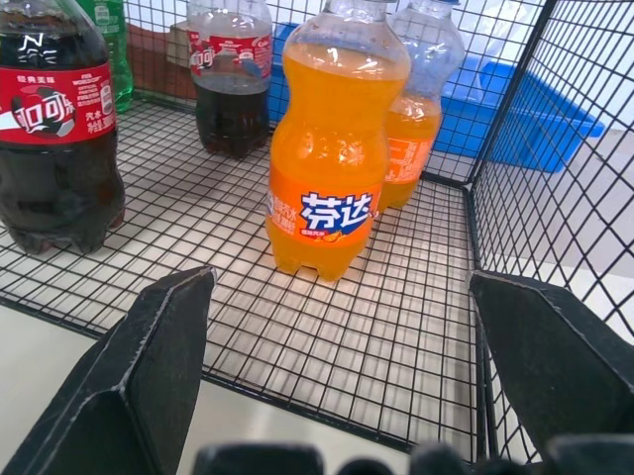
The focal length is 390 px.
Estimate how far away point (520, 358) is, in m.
0.081
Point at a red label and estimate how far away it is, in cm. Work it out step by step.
Location: (50, 108)
Endpoints: (55, 72), (58, 144)
Apparent span = sqrt((58 - 55)**2 + (144 - 72)**2) = 72 px
Real span ~ 3.2 cm
Depth = focal length * real span / apparent span = 390 * 3.2 / 72 = 17.3 cm
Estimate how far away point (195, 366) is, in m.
0.084
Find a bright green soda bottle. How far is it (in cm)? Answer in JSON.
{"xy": [122, 74], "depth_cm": 35.7}
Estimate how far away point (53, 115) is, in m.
0.178
